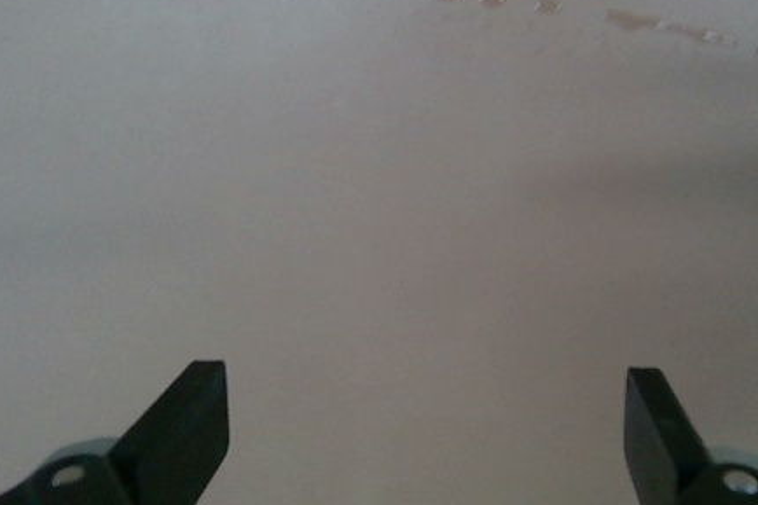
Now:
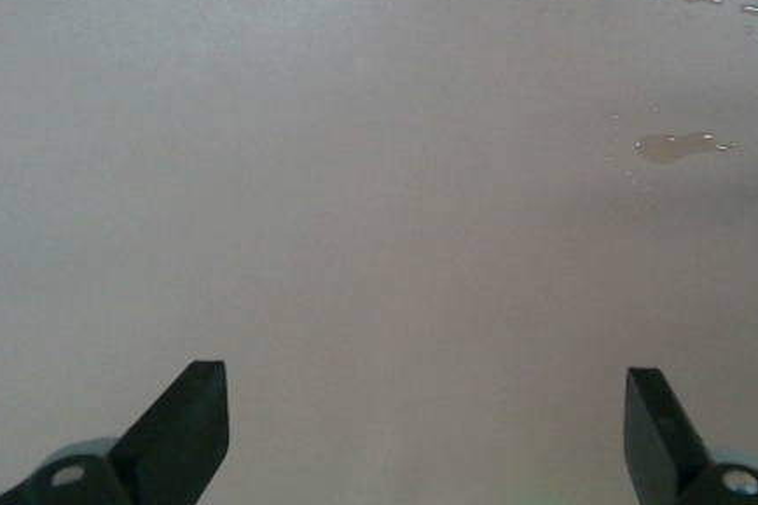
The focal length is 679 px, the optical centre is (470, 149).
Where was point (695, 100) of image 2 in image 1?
[705, 148]
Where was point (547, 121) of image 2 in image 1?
[544, 169]
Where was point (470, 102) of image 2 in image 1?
[461, 147]
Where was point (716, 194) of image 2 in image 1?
[726, 248]
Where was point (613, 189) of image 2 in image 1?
[615, 241]
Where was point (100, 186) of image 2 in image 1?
[61, 232]
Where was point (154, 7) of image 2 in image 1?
[118, 42]
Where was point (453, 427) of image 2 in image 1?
[440, 488]
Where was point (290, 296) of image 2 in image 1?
[267, 350]
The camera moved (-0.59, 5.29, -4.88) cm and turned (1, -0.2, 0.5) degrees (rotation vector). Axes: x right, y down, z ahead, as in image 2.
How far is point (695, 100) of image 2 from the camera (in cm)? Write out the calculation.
Match in image 1: (705, 148)
Lens distortion: small
Without the rotation = (705, 148) rotated by (-1, 0.2, -0.5) degrees = (708, 158)
Disparity in y = 158 - 100 = 58 px
Pixels from centre = 158 - 149 = 9 px
Depth = (focal length * move down - pixels from centre * move ahead) / disparity = (679 * 5.29 - 9 * (-4.88)) / 58 = (3591.91 - (-43.92)) / 58 = 3635.83 / 58 = 62.7 cm
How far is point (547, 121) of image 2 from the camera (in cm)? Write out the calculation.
Match in image 1: (544, 169)
Lens distortion: small
Without the rotation = (544, 169) rotated by (-1, 0.2, -0.5) degrees = (547, 180)
Disparity in y = 180 - 121 = 59 px
Pixels from centre = 180 - 149 = 31 px
Depth = (focal length * move down - pixels from centre * move ahead) / disparity = (679 * 5.29 - 31 * (-4.88)) / 59 = (3591.91 - (-151.28)) / 59 = 3743.19 / 59 = 63.4 cm
